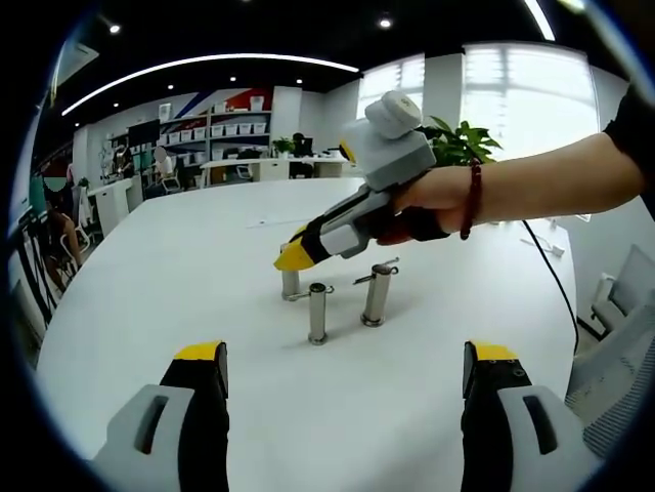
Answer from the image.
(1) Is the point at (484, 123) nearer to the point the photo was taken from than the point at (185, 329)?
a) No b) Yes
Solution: a
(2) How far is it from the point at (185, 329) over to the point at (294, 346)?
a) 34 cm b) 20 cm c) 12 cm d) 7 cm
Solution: c
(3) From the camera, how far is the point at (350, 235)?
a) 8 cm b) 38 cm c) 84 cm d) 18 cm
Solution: d
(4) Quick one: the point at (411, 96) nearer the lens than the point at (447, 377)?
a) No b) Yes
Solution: a
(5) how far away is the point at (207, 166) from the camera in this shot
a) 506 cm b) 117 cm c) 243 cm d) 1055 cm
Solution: c
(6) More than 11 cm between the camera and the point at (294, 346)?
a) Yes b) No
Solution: a
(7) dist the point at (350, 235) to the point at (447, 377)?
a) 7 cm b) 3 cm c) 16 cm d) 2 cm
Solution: c
